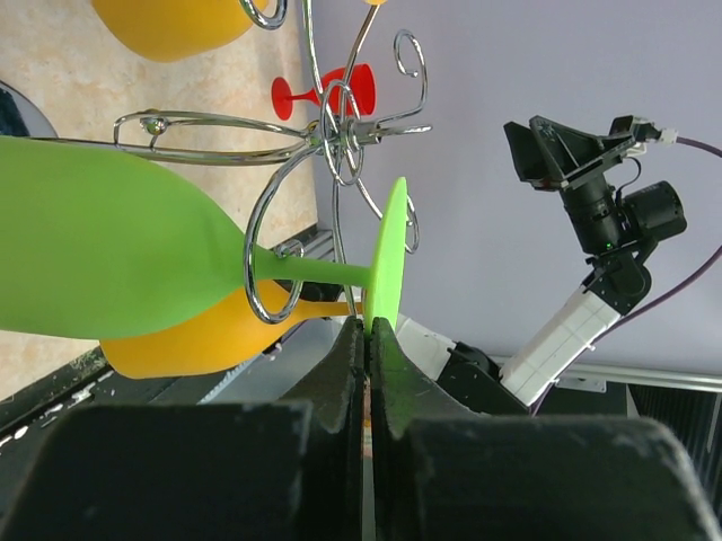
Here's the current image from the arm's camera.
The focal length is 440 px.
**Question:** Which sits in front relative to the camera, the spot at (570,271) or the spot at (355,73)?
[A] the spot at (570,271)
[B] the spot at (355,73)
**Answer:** B

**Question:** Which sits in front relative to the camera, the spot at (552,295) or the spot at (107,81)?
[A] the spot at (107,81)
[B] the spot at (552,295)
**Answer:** A

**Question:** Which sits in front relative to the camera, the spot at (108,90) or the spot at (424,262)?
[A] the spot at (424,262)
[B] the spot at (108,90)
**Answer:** B

